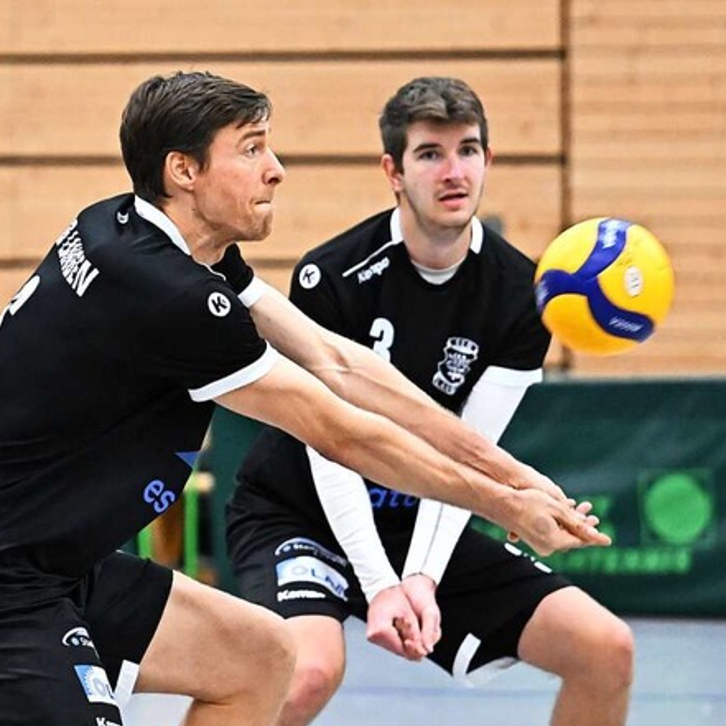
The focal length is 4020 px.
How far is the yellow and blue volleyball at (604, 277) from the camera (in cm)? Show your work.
Opposite edges: (534, 286), (674, 286)
True size: about 30.1 cm
Size in the image = 674 - 534 = 140 px
Distance from the camera = focal length * true size / size in the image = 4020 * 30.1 / 140 = 864.3 cm
